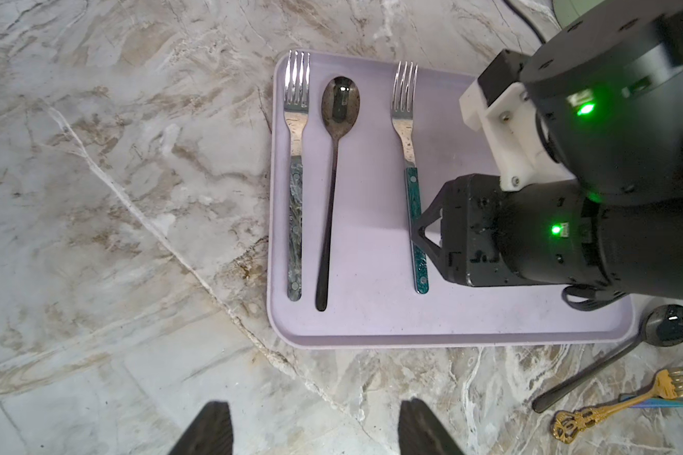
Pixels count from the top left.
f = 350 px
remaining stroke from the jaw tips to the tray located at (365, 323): 16.7 centimeters
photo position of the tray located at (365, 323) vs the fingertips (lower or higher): higher
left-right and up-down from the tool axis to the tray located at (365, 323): right: 3.8 centimeters, down: 12.6 centimeters
